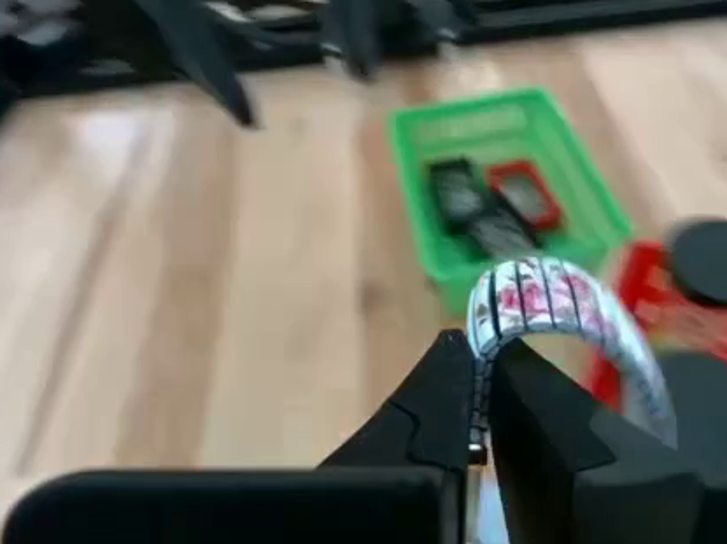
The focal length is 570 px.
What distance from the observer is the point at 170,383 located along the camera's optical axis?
344 millimetres

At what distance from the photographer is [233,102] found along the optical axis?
14.6 cm

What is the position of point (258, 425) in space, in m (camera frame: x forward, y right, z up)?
(0.319, -0.056, -0.084)

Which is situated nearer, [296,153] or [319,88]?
[296,153]

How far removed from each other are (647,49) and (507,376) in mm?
523

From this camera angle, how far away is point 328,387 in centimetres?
32.6

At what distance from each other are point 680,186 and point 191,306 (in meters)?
0.34

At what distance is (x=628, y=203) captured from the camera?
37.9 centimetres

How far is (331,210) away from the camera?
418 millimetres

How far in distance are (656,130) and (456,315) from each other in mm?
236

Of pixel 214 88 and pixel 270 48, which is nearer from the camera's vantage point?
pixel 214 88

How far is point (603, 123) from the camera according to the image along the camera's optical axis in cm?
43.8

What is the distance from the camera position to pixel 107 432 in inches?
13.04

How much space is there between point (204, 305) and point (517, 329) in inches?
12.39

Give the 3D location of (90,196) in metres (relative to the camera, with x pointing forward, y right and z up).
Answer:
(0.467, -0.212, 0.059)

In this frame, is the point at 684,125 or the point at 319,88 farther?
the point at 319,88

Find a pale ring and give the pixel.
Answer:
(554, 317)

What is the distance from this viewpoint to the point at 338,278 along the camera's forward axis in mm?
376
